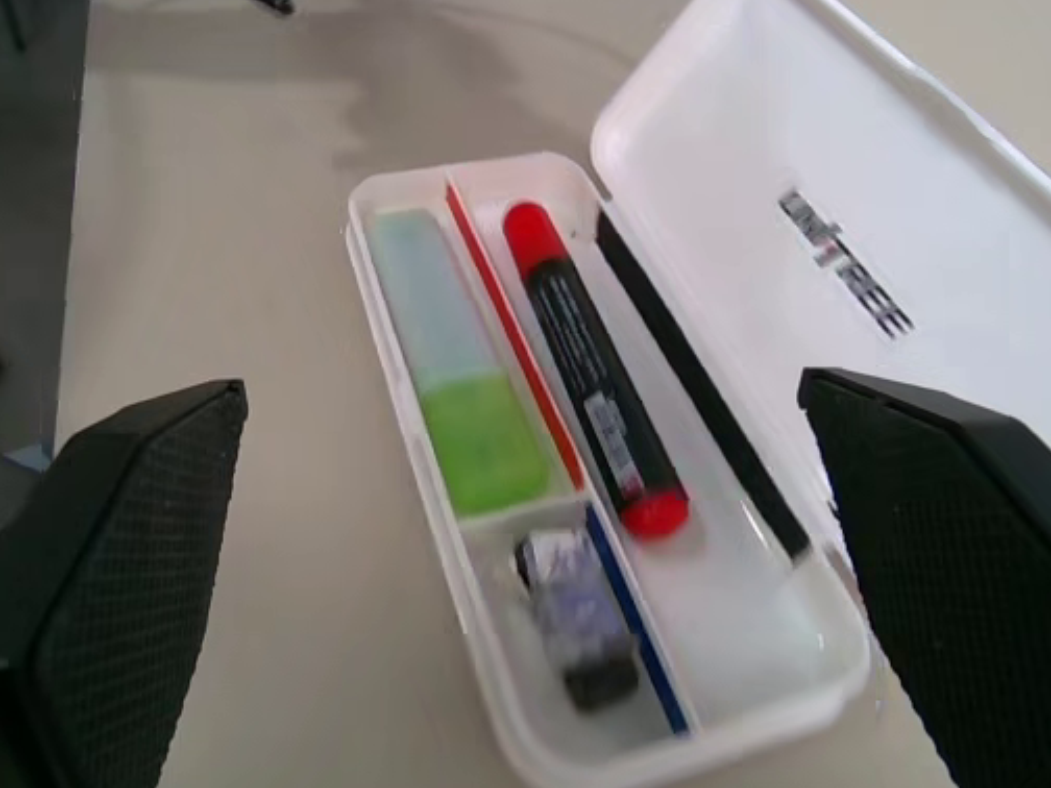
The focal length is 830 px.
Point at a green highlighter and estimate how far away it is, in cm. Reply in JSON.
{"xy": [491, 459], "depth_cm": 21.7}
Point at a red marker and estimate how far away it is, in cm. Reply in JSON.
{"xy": [649, 499], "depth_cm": 21.0}
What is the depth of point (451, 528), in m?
0.209
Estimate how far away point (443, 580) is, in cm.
21.4
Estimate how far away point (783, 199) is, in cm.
23.6
